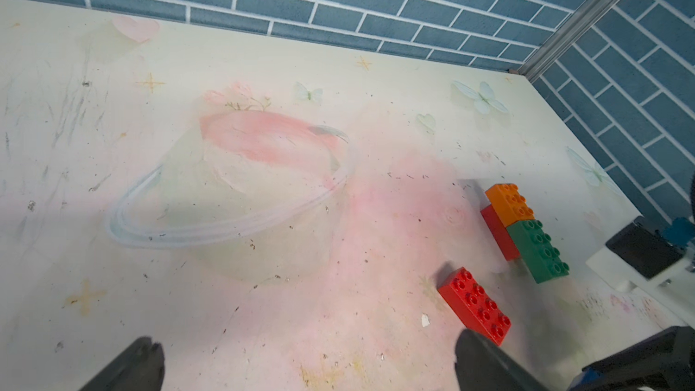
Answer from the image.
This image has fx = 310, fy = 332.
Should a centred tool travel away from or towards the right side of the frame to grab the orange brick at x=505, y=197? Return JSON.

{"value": "towards"}

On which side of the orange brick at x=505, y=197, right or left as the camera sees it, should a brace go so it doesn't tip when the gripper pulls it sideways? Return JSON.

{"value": "left"}

